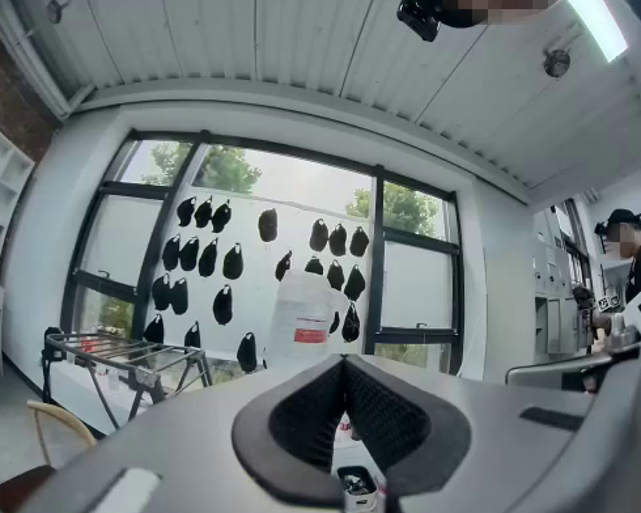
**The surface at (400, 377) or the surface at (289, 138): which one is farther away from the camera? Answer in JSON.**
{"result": "surface at (289, 138)"}

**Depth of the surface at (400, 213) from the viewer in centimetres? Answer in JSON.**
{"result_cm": 171}

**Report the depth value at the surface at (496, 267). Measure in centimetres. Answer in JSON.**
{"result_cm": 132}

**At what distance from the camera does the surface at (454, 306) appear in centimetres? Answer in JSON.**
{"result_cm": 152}

